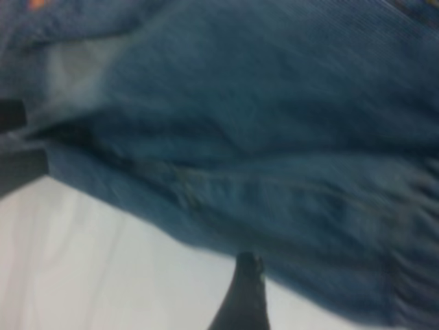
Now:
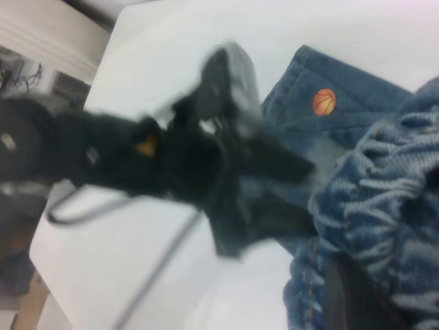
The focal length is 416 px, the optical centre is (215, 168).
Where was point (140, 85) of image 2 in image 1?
out of view
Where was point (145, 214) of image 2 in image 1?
out of view
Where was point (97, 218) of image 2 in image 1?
out of view
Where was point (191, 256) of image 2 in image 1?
[26, 261]
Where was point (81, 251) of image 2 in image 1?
out of view
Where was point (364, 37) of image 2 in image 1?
out of view
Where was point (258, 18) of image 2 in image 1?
out of view
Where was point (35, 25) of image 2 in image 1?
out of view
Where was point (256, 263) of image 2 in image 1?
[86, 247]
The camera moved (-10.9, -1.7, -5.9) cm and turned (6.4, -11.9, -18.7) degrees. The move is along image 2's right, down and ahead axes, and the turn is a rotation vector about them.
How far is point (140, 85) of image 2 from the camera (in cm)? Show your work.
Same point in image 1: out of view, so can't triangulate
Estimated depth ≈ 79.5 cm
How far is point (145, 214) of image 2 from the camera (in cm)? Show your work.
Same point in image 1: out of view, so can't triangulate
Estimated depth ≈ 66.0 cm
